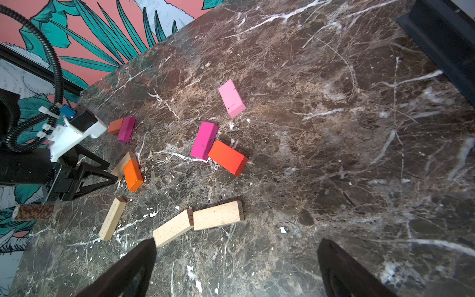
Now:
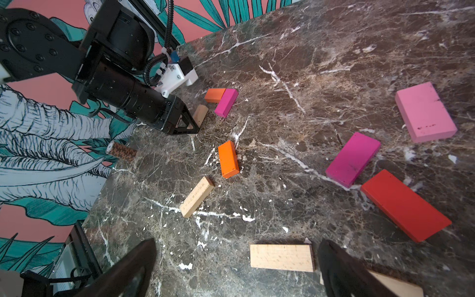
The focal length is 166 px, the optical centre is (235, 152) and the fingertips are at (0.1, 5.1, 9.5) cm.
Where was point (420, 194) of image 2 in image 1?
[237, 147]
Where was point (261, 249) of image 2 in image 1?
[159, 230]
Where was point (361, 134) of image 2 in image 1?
[206, 122]
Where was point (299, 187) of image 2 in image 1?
[181, 173]
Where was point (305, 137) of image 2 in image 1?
[181, 136]
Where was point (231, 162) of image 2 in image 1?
[133, 176]
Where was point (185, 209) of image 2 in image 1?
[103, 233]
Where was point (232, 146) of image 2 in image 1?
[135, 163]
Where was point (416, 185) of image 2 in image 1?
[236, 142]
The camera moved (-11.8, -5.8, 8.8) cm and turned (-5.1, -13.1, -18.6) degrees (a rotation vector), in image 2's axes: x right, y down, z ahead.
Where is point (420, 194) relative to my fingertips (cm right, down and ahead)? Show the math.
Same point in image 1: (237, 147)
Lens distortion: small
With the camera's turn undone = (237, 147) rotated by (5.1, 13.1, 18.6) degrees = (279, 139)
Shift in x = 279 - 420 = -141 px
Pixels from centre = 279 - 235 = 44 px
Depth = (focal length · move right - pixels from centre · move ahead) / shift = (166 · (-11.8) - 44 · 8.8) / (-141) = (-1958.8 - 387.2) / (-141) = -2346 / (-141) = 16.6 cm
Right of the camera ≈ 18.6 cm
Down from the camera ≈ 3.9 cm
From the fingertips = (right, down, depth) - fingertips = (18.6, 3.9, 16.6) - (0.1, 5.1, 9.5) = (18.5, -1.2, 7.1) cm
Between the fingers? no
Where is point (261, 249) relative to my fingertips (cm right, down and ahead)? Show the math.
Same point in image 1: (159, 230)
Lens distortion: small
With the camera's turn undone = (159, 230) rotated by (5.1, 13.1, 18.6) degrees = (186, 188)
Shift in x = 186 - 261 = -75 px
Pixels from centre = 186 - 235 = -49 px
Depth = (focal length · move right - pixels from centre · move ahead) / shift = (166 · (-11.8) - (-49) · 8.8) / (-75) = (-1958.8 - (-431.2)) / (-75) = -1527.6 / (-75) = 20.4 cm
Right of the camera ≈ 3.2 cm
Down from the camera ≈ 11.0 cm
From the fingertips = (right, down, depth) - fingertips = (3.2, 11.0, 20.4) - (0.1, 5.1, 9.5) = (3.1, 5.9, 10.9) cm
Between the fingers? no
